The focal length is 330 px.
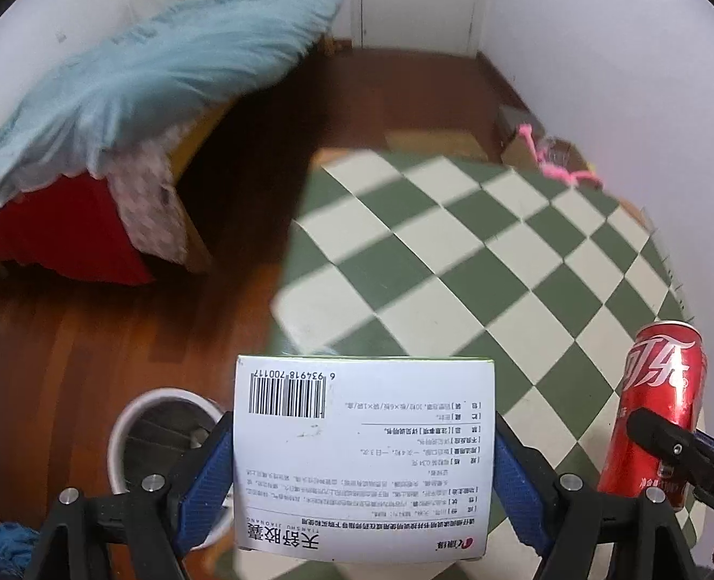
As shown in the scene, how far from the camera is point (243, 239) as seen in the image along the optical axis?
0.94 m

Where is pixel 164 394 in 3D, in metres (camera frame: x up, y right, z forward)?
(-0.154, -0.300, 0.430)

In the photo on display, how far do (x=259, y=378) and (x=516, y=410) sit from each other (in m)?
0.26

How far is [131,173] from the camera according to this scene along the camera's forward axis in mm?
513

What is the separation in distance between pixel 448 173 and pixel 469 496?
43.1 cm

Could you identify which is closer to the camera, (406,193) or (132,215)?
(406,193)

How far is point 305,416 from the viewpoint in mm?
98

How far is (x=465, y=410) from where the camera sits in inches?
3.82

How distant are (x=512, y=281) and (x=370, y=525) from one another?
0.32m

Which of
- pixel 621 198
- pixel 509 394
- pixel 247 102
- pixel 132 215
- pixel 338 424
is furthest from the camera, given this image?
pixel 247 102

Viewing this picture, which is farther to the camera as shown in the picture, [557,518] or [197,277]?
[197,277]

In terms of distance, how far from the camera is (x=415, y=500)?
86 millimetres

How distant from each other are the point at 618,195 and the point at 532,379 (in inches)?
34.65

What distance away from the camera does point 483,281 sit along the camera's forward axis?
1.116 ft

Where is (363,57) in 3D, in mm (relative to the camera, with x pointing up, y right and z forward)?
(1581, 39, 1824)

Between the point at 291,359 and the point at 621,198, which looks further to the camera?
the point at 621,198

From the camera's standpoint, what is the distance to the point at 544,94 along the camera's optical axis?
113.1 cm

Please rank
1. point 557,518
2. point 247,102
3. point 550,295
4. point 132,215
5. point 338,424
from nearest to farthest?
point 557,518 → point 338,424 → point 550,295 → point 132,215 → point 247,102

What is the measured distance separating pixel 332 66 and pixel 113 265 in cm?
174.1

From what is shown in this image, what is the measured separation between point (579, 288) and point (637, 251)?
0.600 ft

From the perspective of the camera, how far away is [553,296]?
33.1 cm

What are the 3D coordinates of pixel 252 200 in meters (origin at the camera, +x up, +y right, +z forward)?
(0.303, -0.347, 1.035)

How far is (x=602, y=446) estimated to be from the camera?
0.780 ft
